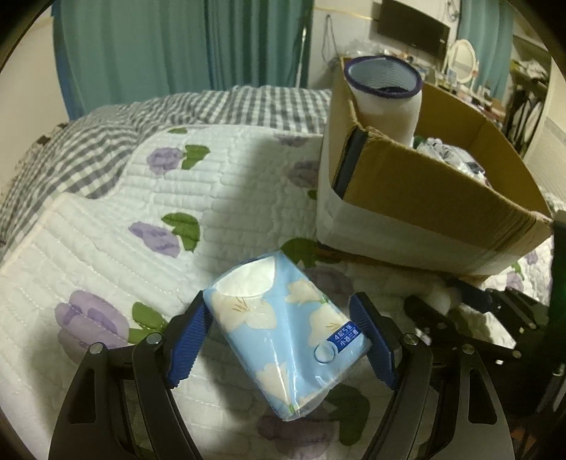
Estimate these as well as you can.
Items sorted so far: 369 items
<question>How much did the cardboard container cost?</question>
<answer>I can't tell from the photo.</answer>
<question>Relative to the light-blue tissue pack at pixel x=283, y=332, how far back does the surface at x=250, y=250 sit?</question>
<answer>8.8 cm</answer>
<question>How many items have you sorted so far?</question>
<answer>369 items</answer>
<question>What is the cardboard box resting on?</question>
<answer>The cardboard box is resting on the bed.</answer>
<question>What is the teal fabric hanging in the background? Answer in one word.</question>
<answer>Curtain</answer>
